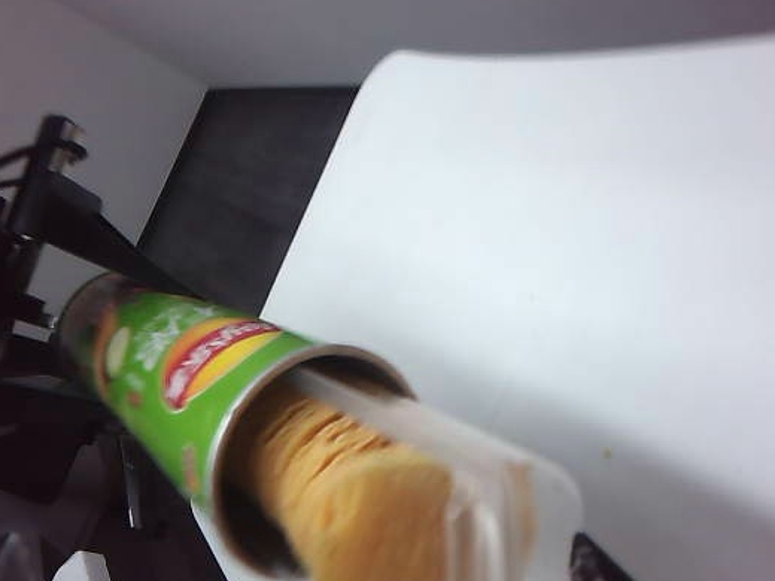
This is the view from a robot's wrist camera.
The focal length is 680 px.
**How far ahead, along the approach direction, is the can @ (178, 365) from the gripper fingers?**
102 mm

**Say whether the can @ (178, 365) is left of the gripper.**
Yes

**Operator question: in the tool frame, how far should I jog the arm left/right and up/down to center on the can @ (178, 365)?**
Left: 49 mm, down: 51 mm

